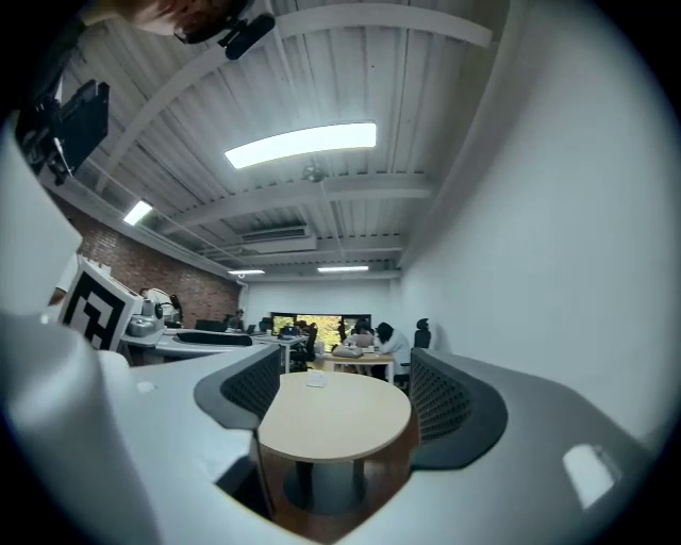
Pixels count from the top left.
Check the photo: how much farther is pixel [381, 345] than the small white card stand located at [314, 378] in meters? approximately 1.01 meters
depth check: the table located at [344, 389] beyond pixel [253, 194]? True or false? false
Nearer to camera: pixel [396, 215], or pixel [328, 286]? pixel [396, 215]
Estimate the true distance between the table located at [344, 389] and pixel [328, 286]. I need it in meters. approximately 4.15 meters
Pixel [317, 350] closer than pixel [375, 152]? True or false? false
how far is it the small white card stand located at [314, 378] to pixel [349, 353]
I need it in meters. approximately 0.88 meters
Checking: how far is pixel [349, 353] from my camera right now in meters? approximately 1.77 meters
